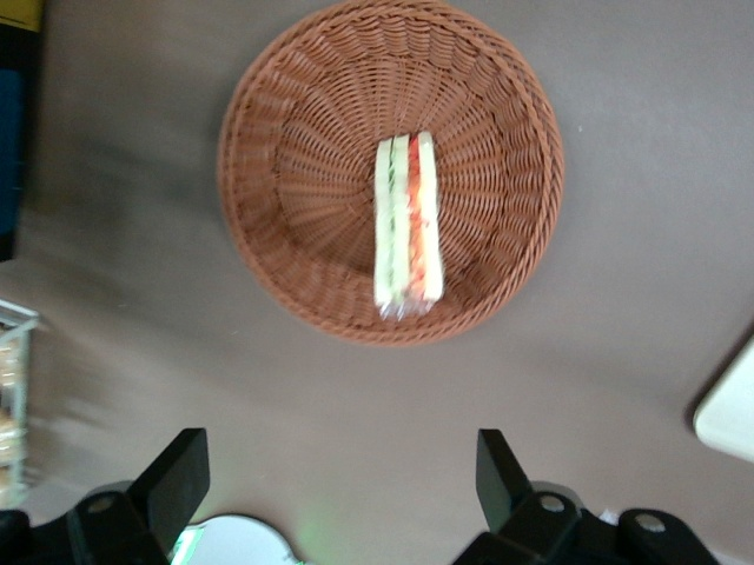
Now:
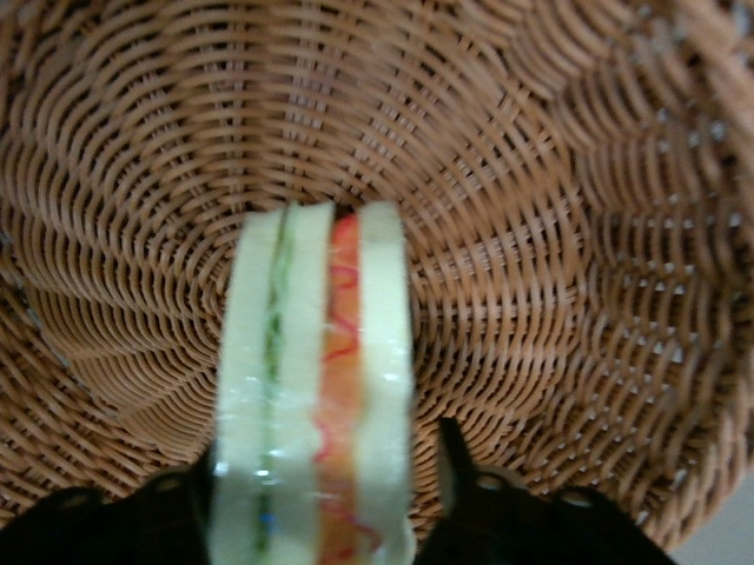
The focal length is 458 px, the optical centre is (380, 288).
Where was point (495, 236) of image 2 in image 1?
[468, 145]
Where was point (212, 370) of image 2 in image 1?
[356, 215]
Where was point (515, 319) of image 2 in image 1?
[479, 180]
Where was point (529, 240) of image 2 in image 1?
[481, 147]
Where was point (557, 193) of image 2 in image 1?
[489, 127]
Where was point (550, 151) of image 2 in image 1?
[485, 113]
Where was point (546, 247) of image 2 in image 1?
[487, 149]
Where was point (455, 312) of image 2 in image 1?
[456, 177]
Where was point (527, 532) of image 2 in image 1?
on the gripper
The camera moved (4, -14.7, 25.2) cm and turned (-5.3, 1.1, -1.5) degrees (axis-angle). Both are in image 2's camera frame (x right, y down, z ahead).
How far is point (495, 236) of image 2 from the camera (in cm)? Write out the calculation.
Match in image 1: (468, 145)
Lens distortion: small
Without the rotation = (468, 145) rotated by (5.3, -1.1, 1.5) degrees = (466, 100)
Shift in y = 100 - 236 = -136 px
Pixels from centre = 100 - 288 = -188 px
Depth = (focal length * move down - pixels from centre * move ahead) / shift = (458 * (-14.7) - (-188) * 25.2) / (-136) = (-6732.6 - (-4737.6)) / (-136) = -1995 / (-136) = 14.7 cm
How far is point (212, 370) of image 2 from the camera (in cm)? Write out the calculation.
Match in image 1: (356, 215)
Lens distortion: small
Without the rotation = (356, 215) rotated by (5.3, -1.1, 1.5) degrees = (349, 170)
Shift in y = 170 - 370 = -200 px
Pixels from centre = 170 - 288 = -118 px
Depth = (focal length * move down - pixels from centre * move ahead) / shift = (458 * (-14.7) - (-118) * 25.2) / (-200) = (-6732.6 - (-2973.6)) / (-200) = -3759 / (-200) = 18.8 cm
